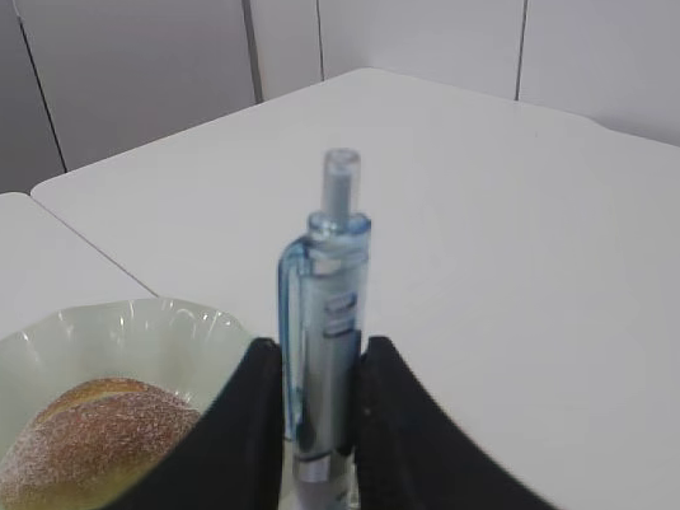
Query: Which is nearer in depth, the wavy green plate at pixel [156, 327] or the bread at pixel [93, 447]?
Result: the bread
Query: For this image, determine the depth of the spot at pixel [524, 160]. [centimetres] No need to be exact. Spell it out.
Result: seventy-three centimetres
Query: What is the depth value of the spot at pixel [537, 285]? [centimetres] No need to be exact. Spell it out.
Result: fifty-three centimetres
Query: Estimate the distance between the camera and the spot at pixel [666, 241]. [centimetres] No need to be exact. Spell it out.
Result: fifty-eight centimetres
